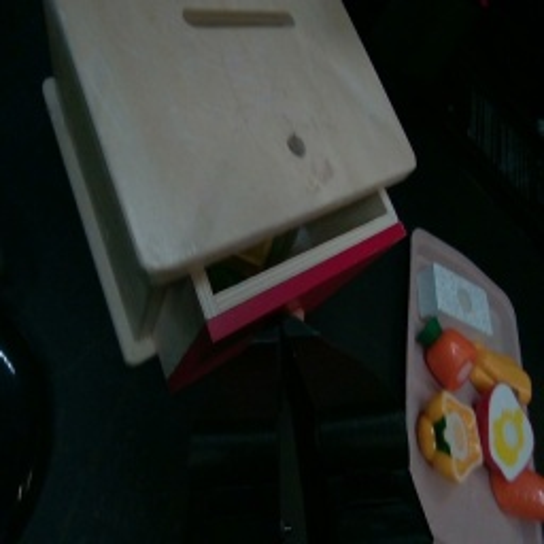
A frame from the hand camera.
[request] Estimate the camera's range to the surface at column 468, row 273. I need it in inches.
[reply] 13.8
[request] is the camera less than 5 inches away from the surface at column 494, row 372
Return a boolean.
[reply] False
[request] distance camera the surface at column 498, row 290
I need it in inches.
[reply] 14.4
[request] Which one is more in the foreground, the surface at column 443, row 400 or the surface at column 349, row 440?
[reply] surface at column 349, row 440
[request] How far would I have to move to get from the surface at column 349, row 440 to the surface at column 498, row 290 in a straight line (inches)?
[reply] 14.8
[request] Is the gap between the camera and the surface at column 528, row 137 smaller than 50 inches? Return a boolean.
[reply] True
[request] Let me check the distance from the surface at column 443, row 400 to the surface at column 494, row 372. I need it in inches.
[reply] 3.5
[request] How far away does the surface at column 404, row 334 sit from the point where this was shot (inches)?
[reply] 11.5
